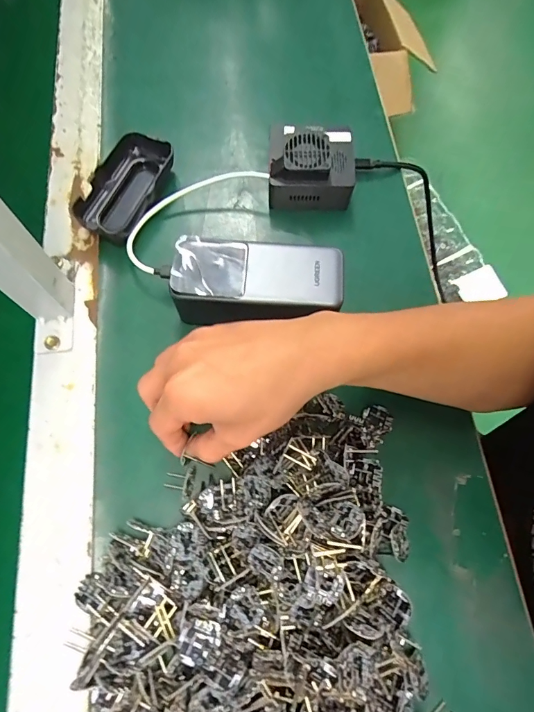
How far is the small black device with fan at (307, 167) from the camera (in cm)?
37.7
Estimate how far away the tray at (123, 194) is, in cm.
37.4
